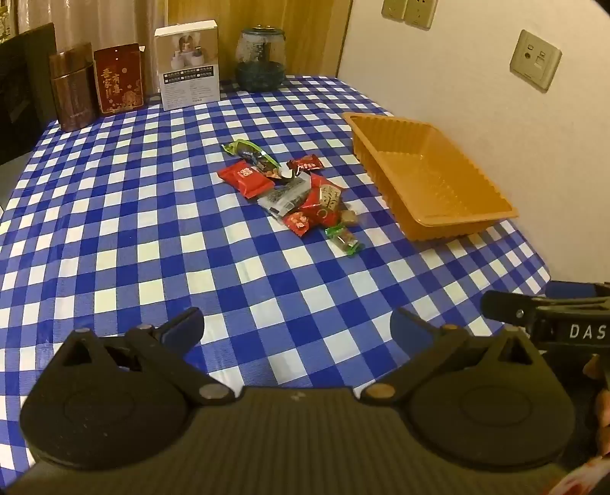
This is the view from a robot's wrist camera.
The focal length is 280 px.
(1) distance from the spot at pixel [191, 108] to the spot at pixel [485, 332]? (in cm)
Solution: 67.1 cm
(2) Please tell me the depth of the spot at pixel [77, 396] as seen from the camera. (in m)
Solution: 0.045 m
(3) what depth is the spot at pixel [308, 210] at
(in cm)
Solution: 32.8 cm
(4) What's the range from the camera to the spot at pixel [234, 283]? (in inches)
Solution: 11.4 in
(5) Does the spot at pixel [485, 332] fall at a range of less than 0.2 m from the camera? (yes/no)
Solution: No
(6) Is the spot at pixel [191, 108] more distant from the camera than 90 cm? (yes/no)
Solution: No
